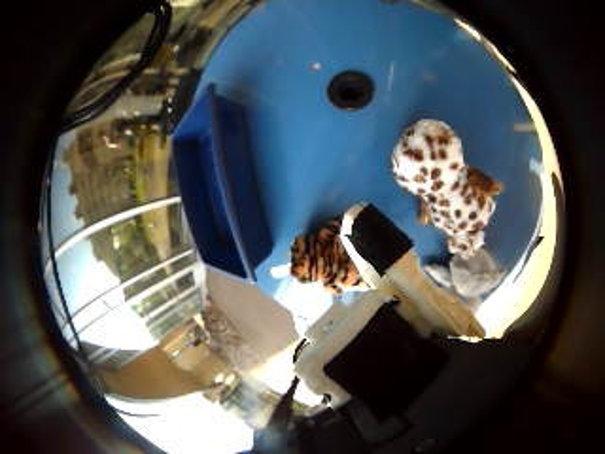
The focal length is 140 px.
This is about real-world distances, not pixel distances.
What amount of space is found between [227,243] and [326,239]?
32.5 cm

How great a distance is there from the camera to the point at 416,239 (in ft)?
0.617

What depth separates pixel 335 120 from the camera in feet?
0.621

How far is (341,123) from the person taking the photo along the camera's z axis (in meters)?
0.188

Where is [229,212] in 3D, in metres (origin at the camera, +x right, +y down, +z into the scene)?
(-0.117, -0.017, 0.219)

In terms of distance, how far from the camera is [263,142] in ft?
0.845

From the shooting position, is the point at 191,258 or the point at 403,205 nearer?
the point at 403,205

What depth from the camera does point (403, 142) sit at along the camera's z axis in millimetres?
117

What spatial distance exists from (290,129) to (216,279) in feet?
10.338

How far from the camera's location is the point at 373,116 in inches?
6.43

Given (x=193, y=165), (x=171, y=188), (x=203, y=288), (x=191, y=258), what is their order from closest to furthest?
(x=193, y=165) < (x=171, y=188) < (x=191, y=258) < (x=203, y=288)

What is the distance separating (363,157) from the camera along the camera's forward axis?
191mm

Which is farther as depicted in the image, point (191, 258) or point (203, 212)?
point (191, 258)

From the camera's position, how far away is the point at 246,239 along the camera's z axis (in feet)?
0.853

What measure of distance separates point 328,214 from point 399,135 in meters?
0.169

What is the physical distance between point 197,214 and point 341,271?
15.89 inches

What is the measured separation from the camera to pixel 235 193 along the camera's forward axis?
0.238 m

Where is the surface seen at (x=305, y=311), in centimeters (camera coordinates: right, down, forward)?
(1.1, 24.6, 36.6)

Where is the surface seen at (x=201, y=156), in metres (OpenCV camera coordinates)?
(-0.301, -0.203, 0.353)

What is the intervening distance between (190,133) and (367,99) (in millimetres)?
435

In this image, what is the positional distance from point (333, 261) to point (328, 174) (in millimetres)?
136

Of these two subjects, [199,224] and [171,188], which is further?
[171,188]

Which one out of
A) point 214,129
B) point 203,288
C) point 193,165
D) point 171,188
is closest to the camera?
point 214,129
